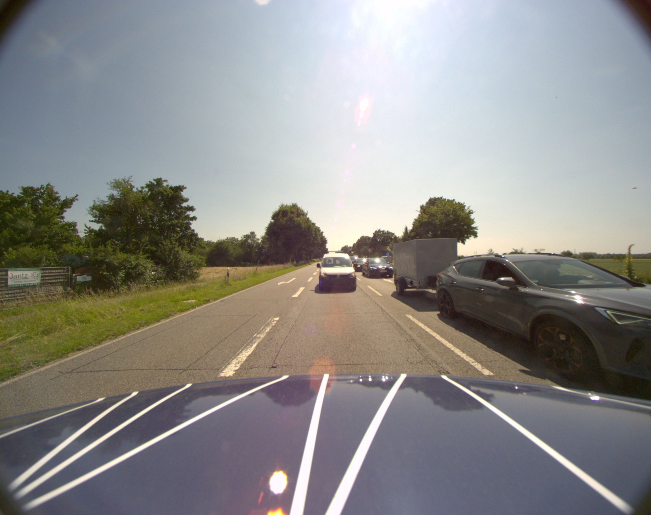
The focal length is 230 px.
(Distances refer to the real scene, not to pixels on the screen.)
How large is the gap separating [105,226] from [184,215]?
6856 millimetres

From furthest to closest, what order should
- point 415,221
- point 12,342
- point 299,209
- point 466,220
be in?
1. point 299,209
2. point 415,221
3. point 466,220
4. point 12,342

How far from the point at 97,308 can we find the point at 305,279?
38.6 feet

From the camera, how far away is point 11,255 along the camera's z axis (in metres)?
16.3

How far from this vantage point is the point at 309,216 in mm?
49387

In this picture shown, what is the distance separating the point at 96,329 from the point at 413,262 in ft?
30.4

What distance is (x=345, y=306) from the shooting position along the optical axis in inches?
305

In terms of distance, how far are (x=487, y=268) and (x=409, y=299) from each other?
15.0 ft

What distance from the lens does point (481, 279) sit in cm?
466

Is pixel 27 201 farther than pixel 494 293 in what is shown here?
Yes

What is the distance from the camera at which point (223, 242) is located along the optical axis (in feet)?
226

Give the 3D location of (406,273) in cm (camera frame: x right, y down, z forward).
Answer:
(298, 49, 854)

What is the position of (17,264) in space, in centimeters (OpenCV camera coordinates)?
(-2026, 27, 1499)

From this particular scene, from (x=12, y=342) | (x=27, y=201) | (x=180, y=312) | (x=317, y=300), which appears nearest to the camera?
(x=12, y=342)

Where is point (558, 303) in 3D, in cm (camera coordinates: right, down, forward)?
(298, 56, 294)

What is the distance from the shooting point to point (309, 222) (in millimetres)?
49023

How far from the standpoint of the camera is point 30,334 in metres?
5.26

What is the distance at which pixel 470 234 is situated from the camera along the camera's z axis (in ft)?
117

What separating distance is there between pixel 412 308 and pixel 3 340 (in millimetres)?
9826

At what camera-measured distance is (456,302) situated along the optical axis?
4.82m

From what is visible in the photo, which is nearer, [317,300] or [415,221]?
[317,300]

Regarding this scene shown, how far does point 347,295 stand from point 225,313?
16.1 ft

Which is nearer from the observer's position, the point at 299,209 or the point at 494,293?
the point at 494,293
